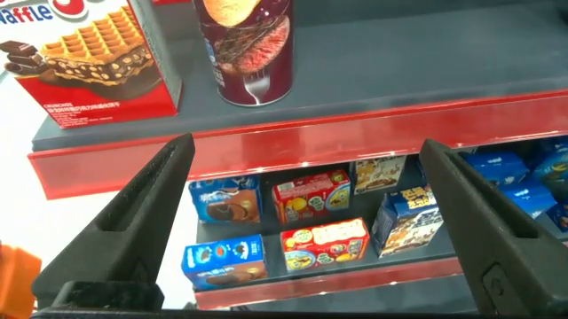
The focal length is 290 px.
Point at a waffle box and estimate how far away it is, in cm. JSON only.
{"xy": [85, 58], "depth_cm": 16.8}
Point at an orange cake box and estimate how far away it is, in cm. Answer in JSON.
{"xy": [322, 245], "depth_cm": 44.3}
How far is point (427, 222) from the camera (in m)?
0.438
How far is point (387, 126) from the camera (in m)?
0.211
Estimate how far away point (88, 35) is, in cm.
15.9
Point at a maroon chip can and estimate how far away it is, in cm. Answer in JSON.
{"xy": [245, 26], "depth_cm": 17.1}
